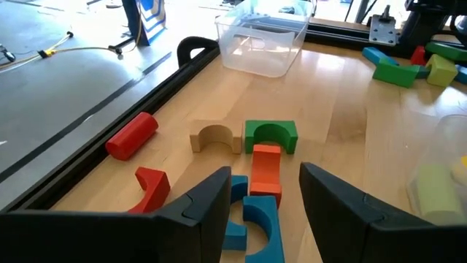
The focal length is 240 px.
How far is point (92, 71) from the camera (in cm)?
220.6
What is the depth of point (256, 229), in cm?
22.2
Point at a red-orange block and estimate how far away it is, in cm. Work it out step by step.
Location: (266, 167)
Opposite edges: (251, 174), (279, 176)
Size in pixels = √((279 − 251)² + (176 − 174)²) = 28 px
Real size ≈ 3.0 cm
Depth = focal length × real size ÷ size in pixels = 240 × 3.0 ÷ 28 = 25.7 cm
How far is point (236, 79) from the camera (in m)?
0.419
